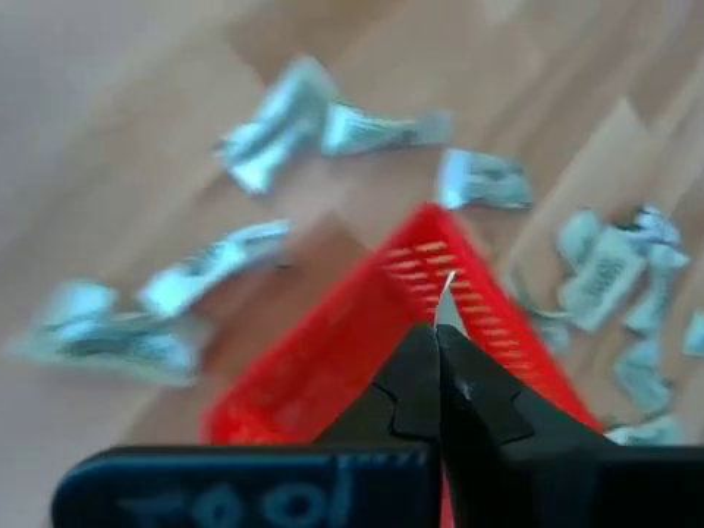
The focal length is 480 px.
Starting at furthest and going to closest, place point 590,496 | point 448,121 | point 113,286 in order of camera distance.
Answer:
point 448,121, point 113,286, point 590,496

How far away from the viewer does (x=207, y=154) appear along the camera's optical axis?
19.9 centimetres

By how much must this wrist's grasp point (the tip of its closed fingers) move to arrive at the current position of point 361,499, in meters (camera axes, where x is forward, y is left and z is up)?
(-0.072, 0.019, 0.002)

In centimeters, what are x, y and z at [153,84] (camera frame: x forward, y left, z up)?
(19.1, 7.6, 7.0)

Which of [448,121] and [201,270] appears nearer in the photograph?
[201,270]

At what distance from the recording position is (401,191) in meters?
0.230

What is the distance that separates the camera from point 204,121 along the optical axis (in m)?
0.198

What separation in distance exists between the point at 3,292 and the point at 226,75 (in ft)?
0.376

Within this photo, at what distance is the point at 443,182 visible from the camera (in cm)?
23.8

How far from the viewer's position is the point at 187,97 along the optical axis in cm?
19.6

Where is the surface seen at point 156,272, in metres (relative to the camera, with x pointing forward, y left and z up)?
(0.192, 0.075, -0.003)

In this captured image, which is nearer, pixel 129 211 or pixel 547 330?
pixel 129 211

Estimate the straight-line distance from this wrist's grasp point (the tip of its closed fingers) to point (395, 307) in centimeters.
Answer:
11.7

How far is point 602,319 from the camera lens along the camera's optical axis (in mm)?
275

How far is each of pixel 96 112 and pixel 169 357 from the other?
0.313 ft

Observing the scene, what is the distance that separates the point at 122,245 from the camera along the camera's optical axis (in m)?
0.188

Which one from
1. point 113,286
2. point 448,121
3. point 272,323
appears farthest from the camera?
point 448,121

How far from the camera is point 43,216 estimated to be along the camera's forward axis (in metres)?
0.179

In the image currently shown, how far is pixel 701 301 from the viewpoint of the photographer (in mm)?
314

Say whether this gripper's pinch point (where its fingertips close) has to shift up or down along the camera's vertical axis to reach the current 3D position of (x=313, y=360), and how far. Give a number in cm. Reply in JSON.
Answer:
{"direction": "down", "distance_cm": 2.2}

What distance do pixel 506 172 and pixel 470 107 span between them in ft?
0.131

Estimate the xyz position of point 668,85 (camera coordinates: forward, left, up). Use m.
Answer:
(0.302, -0.214, 0.121)

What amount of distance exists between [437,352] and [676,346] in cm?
30.1

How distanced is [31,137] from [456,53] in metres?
0.190

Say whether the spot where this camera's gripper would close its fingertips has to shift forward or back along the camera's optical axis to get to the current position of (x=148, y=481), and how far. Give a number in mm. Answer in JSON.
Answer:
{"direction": "back", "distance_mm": 71}

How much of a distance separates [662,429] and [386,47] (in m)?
0.291
